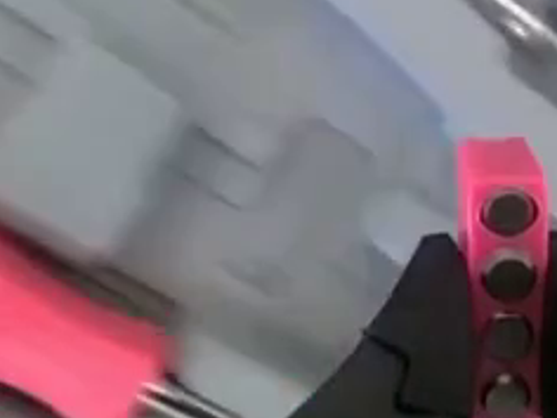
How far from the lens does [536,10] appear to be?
142 mm

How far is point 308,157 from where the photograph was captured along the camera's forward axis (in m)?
0.148

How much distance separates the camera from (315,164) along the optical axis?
14.8 centimetres

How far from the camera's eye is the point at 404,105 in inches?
5.75

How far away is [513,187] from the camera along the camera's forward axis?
3.44 inches

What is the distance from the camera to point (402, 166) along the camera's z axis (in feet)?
0.489

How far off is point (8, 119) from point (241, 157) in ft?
0.131

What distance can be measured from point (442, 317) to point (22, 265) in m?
0.088

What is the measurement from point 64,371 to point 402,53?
8.2cm

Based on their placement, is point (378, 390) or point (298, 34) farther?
point (298, 34)

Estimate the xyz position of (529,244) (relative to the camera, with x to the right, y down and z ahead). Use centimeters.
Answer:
(3.0, 0.4, 8.9)

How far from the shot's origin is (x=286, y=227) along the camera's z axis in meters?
0.150

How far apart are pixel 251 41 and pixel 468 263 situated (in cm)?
6.9

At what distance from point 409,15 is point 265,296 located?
0.061 meters

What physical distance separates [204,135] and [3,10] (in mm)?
39

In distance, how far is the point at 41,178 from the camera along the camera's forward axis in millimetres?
145

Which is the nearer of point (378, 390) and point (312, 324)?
point (378, 390)

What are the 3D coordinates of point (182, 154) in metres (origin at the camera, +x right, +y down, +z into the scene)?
(-0.017, -0.010, 0.146)

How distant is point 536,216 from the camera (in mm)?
88

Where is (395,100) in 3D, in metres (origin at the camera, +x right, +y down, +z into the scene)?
(0.023, -0.021, 0.146)
